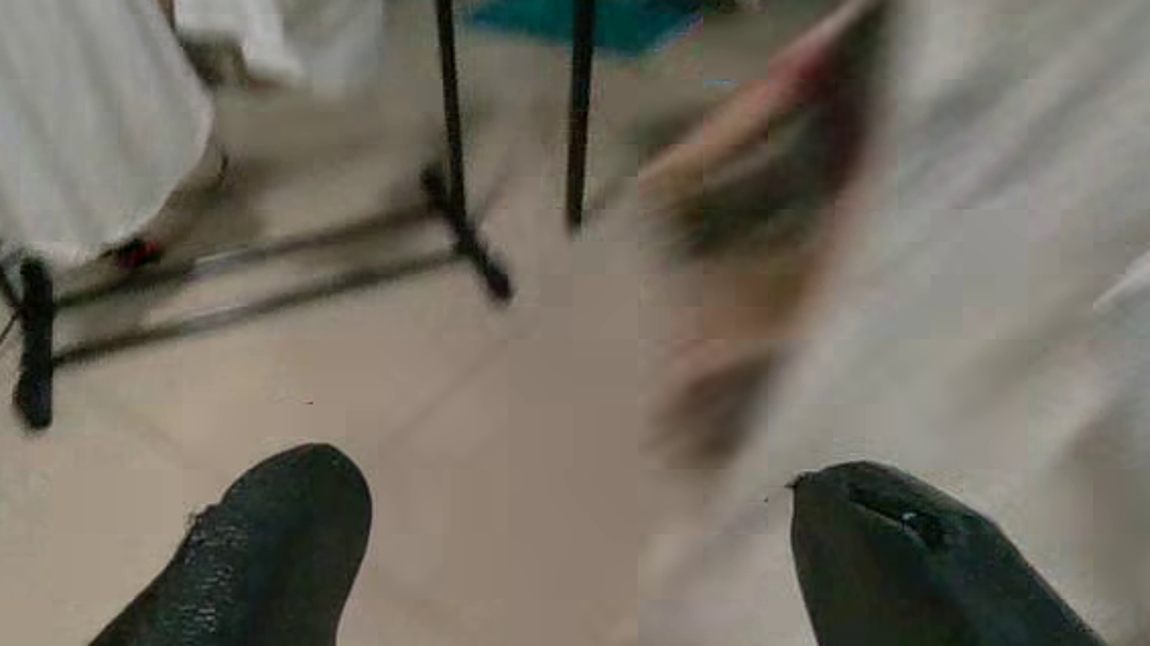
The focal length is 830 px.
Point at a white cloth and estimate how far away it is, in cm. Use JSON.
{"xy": [301, 11], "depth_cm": 94.0}
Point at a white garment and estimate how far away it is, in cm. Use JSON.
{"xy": [64, 106], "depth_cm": 95.2}
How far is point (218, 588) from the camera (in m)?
0.065
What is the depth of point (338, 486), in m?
0.092
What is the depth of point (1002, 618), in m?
0.066
